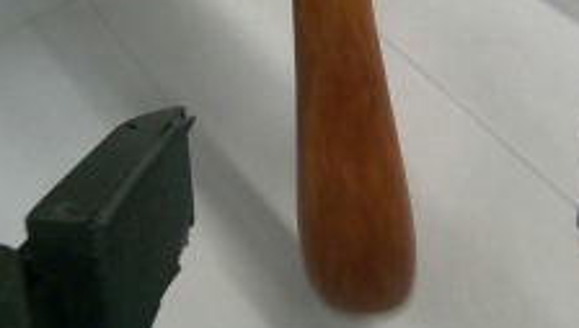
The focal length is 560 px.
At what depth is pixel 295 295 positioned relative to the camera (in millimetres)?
197

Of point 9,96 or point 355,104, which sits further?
point 9,96

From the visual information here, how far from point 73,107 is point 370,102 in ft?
0.521

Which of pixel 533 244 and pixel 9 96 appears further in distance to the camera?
pixel 9 96

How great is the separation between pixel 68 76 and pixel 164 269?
0.187m

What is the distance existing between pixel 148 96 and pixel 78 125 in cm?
3.0

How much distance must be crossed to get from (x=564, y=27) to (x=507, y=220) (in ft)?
0.332

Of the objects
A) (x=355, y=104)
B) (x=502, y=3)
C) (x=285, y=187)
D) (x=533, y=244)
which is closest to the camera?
(x=355, y=104)

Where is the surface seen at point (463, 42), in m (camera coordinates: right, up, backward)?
(0.078, 0.054, -0.241)

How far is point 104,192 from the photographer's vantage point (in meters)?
0.076

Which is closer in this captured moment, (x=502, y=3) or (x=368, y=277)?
(x=368, y=277)

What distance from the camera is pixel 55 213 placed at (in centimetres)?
7.2

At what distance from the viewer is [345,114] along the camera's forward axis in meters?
0.131

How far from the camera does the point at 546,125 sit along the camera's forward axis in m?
0.217

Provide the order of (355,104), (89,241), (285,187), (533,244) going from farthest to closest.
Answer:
(285,187) → (533,244) → (355,104) → (89,241)

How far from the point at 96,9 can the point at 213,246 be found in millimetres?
138

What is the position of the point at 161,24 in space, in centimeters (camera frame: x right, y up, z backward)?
(-5.9, 6.5, -26.3)

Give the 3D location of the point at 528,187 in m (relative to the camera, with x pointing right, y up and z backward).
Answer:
(0.090, -0.009, -0.205)

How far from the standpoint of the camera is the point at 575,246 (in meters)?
0.193

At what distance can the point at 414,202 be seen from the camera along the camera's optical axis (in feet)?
0.681

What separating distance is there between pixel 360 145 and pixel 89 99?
0.155m

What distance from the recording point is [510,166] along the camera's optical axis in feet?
0.687

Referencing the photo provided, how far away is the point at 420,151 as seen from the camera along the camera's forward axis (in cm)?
21.7
